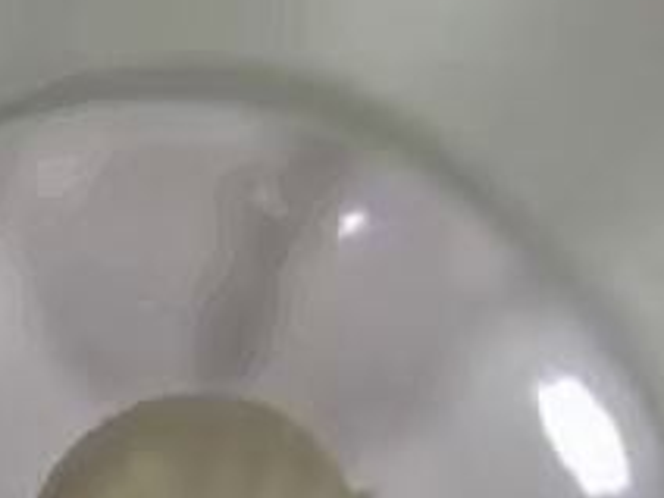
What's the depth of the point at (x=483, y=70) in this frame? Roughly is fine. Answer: Its depth is about 37 centimetres.
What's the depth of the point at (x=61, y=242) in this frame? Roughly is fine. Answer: Its depth is about 31 centimetres.
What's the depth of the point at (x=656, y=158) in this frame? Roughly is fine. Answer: Its depth is about 38 centimetres.
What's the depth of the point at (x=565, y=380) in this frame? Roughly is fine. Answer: Its depth is about 34 centimetres.
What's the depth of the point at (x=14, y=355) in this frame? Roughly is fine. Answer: Its depth is about 31 centimetres.
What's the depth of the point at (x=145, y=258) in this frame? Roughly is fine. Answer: Its depth is about 32 centimetres.
